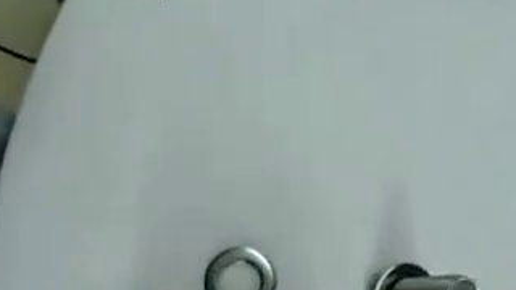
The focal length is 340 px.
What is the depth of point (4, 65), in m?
1.081
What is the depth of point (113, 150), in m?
0.192
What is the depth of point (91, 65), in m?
0.217
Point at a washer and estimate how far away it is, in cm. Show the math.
Location: (244, 255)
Edges: (205, 281), (276, 281)
Span in the image = 276 - 205 = 71 px
True span ≈ 3.5 cm
Distance from the camera = focal length * true span / span in the image = 340 * 3.5 / 71 = 16.8 cm
